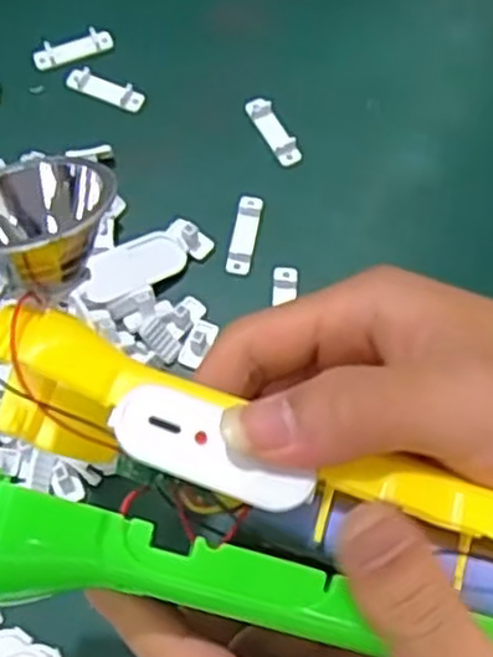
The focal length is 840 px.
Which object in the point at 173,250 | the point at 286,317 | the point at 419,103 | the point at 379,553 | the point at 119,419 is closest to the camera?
the point at 379,553

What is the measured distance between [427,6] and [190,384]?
28.6cm

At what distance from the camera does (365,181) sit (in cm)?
37.0

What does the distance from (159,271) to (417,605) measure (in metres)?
0.197

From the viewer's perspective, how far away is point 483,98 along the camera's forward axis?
390 mm

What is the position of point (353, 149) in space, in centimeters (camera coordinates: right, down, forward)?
(4.7, -7.9, 37.6)

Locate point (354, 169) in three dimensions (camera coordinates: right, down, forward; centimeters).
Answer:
(4.7, -7.0, 37.2)

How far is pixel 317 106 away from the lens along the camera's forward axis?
1.267 feet

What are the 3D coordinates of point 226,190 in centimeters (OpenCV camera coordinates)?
(-0.9, -5.9, 36.2)

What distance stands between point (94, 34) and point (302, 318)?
223 mm

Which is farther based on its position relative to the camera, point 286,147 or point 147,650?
point 286,147

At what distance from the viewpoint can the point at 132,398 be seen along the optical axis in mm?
197

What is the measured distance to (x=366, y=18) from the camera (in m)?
0.410

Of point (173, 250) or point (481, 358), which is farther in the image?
point (173, 250)

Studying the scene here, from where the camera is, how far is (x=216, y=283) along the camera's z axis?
0.344 m

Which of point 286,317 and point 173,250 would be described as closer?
point 286,317

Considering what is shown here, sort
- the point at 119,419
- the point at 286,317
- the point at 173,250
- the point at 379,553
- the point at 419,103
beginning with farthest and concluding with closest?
the point at 419,103, the point at 173,250, the point at 286,317, the point at 119,419, the point at 379,553

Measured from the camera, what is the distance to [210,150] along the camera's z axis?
0.373 m

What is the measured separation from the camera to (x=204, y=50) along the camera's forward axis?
40.3 cm

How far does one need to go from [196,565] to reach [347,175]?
228 millimetres

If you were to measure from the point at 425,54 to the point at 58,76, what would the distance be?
17.1 cm

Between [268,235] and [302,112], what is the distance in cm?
6.8

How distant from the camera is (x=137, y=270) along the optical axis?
0.336 meters
